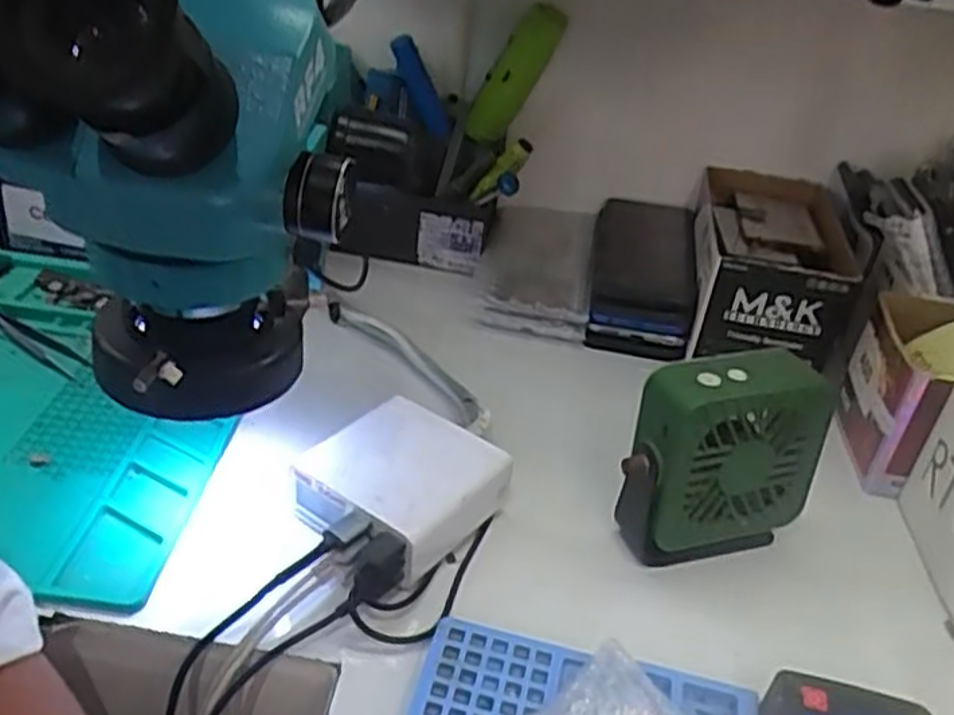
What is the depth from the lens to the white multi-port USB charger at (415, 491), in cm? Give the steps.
Edge pixels: (323, 440), (472, 534)
True size across the line of sight ≈ 9.6 cm
Apparent size = √((472 - 323)² + (534 - 440)²) = 176 px
Focal length ≈ 880 px
Distance from the camera = focal length · true size / apparent size = 880 · 9.6 / 176 = 48.0 cm
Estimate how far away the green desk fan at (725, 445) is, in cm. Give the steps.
Edge pixels: (623, 458), (820, 457)
True size across the line of sight ≈ 10.6 cm
Apparent size = √((820 - 623)² + (458 - 457)²) = 197 px
Distance from the camera = focal length · true size / apparent size = 880 · 10.6 / 197 = 47.4 cm
